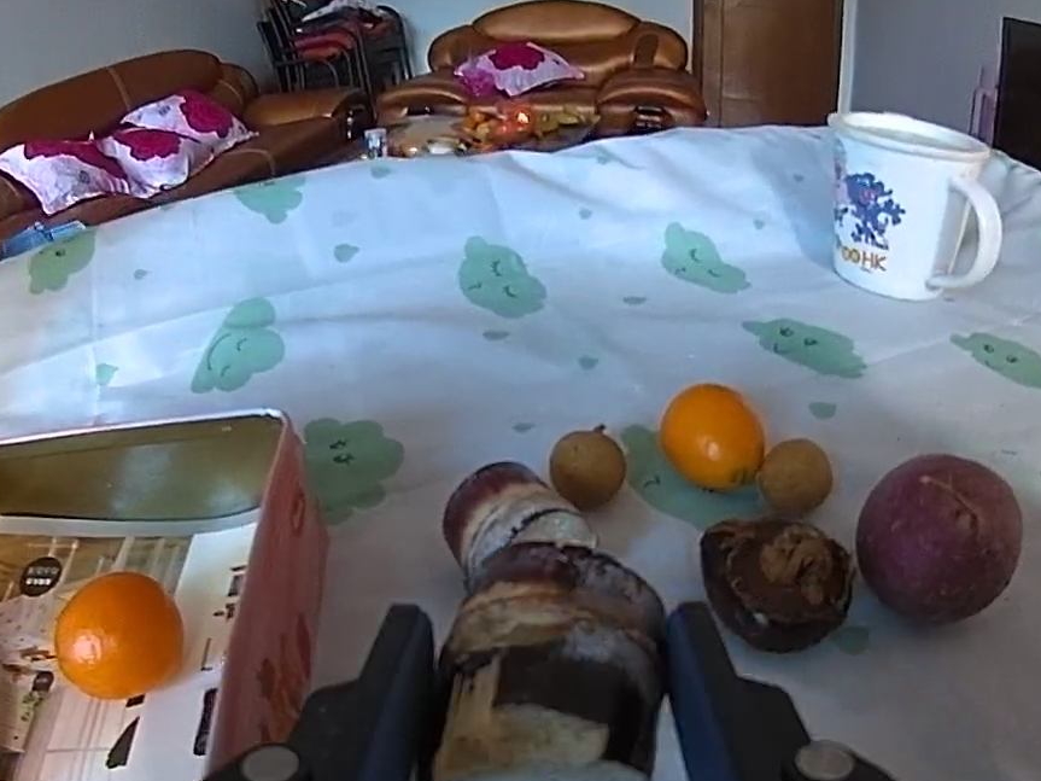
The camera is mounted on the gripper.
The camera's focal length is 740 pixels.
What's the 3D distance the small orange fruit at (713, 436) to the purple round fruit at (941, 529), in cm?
About 8.9 centimeters, straight-line.
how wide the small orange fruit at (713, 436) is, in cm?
Roughly 3.8 centimeters.
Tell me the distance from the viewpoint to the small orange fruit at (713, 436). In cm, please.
That's 24.4 centimeters.
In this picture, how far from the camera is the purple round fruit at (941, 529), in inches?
It's 6.8 inches away.
